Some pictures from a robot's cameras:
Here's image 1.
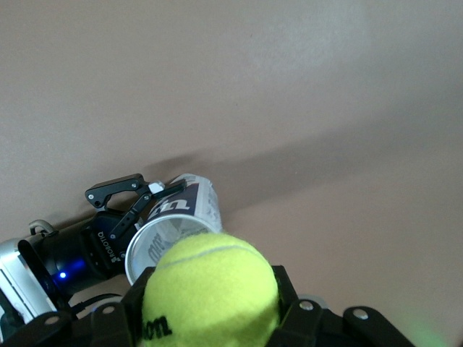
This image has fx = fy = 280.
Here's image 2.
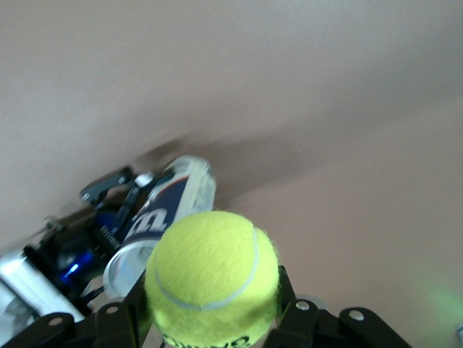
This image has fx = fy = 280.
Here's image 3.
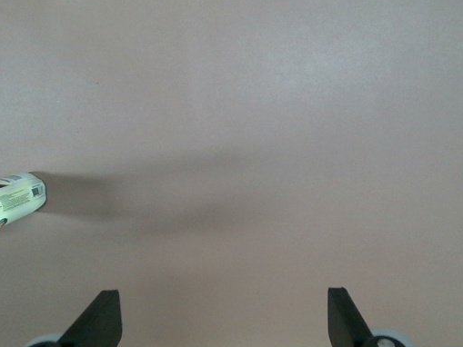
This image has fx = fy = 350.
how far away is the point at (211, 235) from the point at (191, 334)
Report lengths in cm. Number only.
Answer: 20.8
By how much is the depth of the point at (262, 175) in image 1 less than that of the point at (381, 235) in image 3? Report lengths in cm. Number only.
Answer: 19.8
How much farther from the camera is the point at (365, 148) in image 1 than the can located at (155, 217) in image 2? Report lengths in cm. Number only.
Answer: 18.9
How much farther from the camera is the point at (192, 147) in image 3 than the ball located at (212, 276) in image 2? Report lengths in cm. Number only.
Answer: 50.1
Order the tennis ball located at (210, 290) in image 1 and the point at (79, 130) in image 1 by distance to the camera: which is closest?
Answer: tennis ball located at (210, 290) in image 1
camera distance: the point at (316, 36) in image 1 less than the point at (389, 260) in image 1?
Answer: yes
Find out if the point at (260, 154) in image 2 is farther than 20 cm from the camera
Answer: yes
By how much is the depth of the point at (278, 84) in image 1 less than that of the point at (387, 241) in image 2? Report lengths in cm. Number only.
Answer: 6.1
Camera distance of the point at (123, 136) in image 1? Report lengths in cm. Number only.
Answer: 39.2
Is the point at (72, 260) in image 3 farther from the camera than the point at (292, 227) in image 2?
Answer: yes
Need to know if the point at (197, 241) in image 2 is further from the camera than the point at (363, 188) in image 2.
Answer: no
